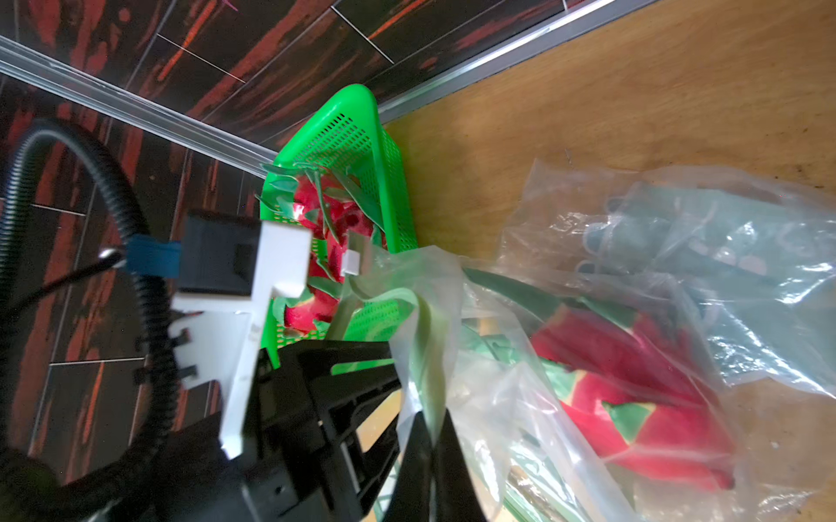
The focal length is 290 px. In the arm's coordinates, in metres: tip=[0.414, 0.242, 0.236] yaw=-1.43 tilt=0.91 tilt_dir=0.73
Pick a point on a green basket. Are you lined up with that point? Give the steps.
Green basket: pixel (344, 140)
Spot straight below the gripper: (566, 371)
Error right in the picture ≈ -0.270 m
Error up in the picture ≈ 0.304 m
Picture right, in the arm's axes = (cos(yaw), sin(yaw)) = (cos(-1.43), sin(-1.43)) = (0.140, -0.990)
Picture up, in the arm's axes = (-sin(yaw), cos(yaw)) = (0.990, 0.140)
Move = error right × picture right + error up × picture up = -0.270 × (0.140, -0.990) + 0.304 × (0.990, 0.140) = (0.263, 0.310) m
New position = tip + move = (0.414, 0.242) + (0.263, 0.310) = (0.677, 0.552) m
Length of the move = √(0.263² + 0.310²) = 0.407 m
Lined up (within 0.02 m)? 0.407 ≥ 0.02, so no
